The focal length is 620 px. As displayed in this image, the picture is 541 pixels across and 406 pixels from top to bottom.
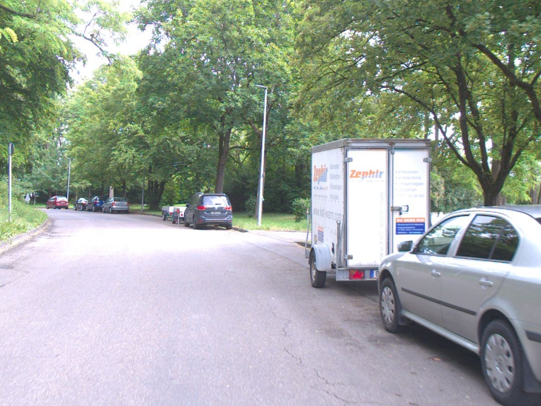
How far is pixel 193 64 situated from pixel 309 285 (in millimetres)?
26444

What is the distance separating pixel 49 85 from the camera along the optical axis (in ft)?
96.3

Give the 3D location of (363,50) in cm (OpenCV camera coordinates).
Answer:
(209, -329, 1409)

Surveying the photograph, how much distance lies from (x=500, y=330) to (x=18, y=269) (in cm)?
998

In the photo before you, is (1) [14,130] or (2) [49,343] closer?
(2) [49,343]

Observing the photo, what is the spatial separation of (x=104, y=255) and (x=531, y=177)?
78.2 ft

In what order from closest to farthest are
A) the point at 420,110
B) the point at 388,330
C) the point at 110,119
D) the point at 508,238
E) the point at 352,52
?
1. the point at 508,238
2. the point at 388,330
3. the point at 352,52
4. the point at 420,110
5. the point at 110,119

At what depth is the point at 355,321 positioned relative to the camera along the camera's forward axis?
7.85 metres

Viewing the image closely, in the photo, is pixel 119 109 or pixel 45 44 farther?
pixel 119 109

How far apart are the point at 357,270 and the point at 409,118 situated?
771 centimetres

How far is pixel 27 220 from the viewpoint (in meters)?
23.0

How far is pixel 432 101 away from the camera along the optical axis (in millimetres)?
15655

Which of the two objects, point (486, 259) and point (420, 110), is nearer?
point (486, 259)

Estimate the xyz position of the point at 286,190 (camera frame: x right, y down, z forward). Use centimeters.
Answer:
(142, -105, 5541)

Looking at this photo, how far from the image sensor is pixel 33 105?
27336mm

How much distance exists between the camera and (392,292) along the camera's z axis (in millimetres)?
7313

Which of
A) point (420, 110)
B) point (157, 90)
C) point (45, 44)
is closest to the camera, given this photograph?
point (45, 44)

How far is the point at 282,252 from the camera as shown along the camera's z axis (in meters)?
16.0

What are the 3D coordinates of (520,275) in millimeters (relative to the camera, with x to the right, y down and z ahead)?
(1863, 516, 4713)

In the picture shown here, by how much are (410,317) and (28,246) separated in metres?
12.5

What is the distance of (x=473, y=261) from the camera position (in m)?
5.47

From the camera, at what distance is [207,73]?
2869cm

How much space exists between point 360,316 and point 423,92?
8.57 metres
